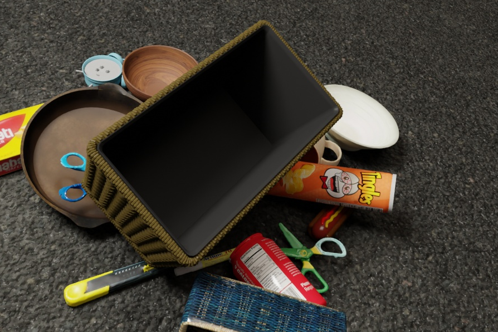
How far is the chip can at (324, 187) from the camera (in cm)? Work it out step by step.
Opposite edges: (271, 188), (393, 205)
True size across the view ≈ 20.0 cm
Apparent size = √((393 − 271)² + (205 − 188)²) = 123 px
Focal length ≈ 510 px
Depth = focal length × true size ÷ apparent size = 510 × 20.0 ÷ 123 = 82.9 cm
